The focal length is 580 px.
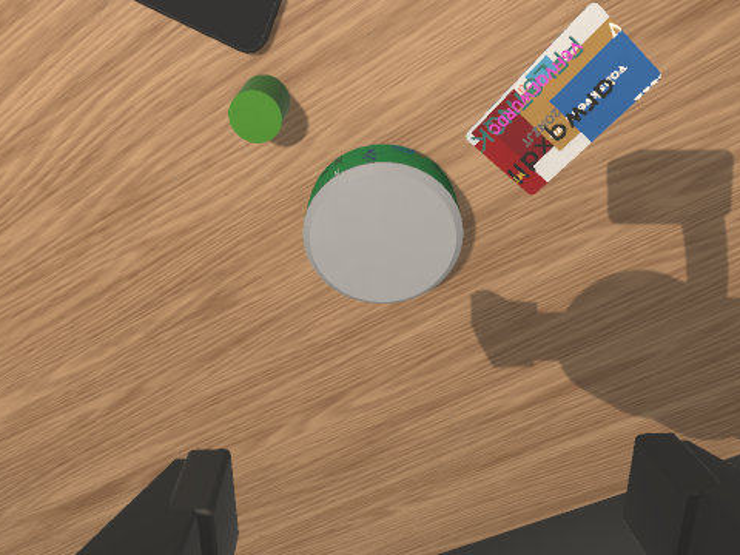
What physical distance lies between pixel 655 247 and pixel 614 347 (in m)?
0.076

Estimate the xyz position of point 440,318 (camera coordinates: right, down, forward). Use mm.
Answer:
(45, 26, 374)

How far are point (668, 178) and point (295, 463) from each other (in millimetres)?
326

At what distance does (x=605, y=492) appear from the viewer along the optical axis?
464mm

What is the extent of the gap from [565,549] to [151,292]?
1.202 ft

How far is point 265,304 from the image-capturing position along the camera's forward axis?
37.0 centimetres

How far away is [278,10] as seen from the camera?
0.274 meters

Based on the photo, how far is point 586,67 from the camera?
0.947ft

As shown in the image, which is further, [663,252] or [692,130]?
[663,252]

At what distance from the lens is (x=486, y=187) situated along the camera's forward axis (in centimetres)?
32.5

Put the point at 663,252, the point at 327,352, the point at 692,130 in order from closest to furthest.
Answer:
1. the point at 692,130
2. the point at 663,252
3. the point at 327,352

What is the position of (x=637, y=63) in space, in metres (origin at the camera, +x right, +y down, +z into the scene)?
(0.132, -0.105, 0.287)

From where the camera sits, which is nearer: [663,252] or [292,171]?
[292,171]

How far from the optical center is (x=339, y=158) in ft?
1.015

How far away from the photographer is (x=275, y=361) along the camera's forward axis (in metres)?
0.396

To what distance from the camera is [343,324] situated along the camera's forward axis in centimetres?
37.8

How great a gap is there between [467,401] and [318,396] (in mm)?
107
